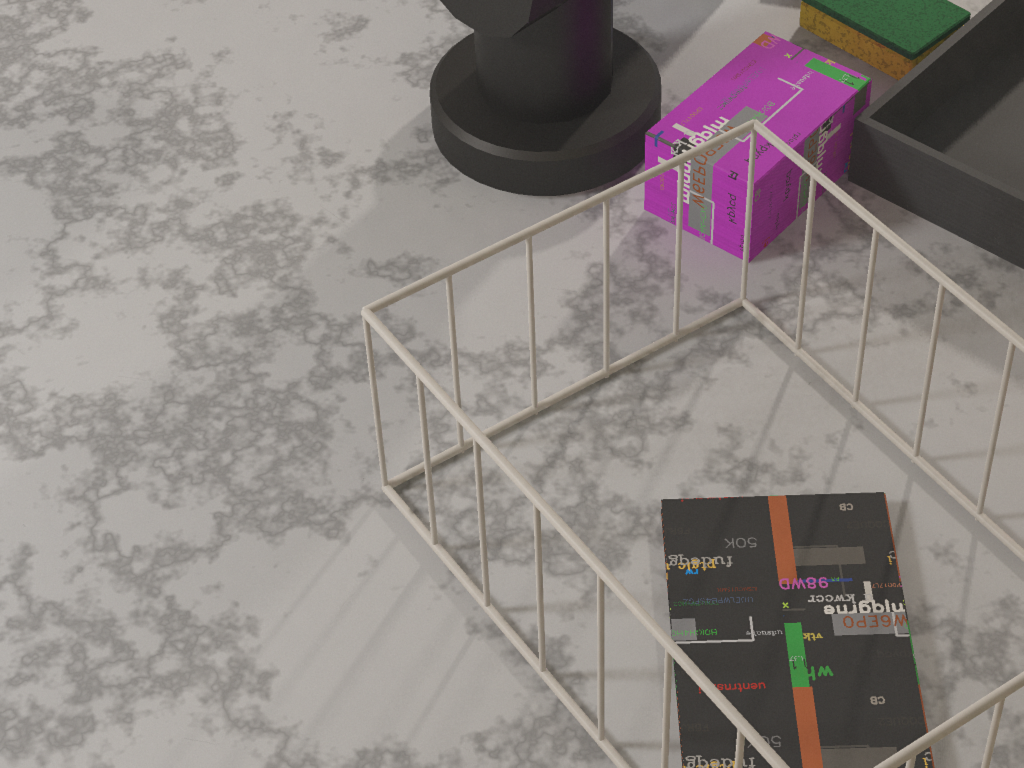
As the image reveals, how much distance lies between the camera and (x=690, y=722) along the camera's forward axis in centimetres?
101.3

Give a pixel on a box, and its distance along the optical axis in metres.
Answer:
(786, 105), 1.245 metres

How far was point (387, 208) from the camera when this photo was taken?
1286 millimetres

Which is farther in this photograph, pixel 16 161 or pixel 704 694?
pixel 16 161

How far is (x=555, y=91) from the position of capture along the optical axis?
4.150ft

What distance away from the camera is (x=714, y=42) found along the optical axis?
4.552ft

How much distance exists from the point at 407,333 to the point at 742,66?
262 mm

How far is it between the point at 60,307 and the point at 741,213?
1.306ft

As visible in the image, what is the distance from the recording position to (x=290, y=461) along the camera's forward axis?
1.148 m

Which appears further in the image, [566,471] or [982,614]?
[566,471]

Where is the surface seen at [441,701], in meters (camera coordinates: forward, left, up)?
(1.037, 0.034, -0.155)

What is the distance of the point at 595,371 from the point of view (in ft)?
3.893

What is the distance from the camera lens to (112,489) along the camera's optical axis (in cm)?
113.8

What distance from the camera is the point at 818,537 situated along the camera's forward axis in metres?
1.088

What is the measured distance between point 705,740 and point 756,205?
34.4cm

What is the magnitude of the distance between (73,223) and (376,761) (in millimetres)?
437

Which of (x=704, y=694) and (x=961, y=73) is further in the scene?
(x=961, y=73)

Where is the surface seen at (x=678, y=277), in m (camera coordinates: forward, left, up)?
(1.164, -0.091, 0.058)
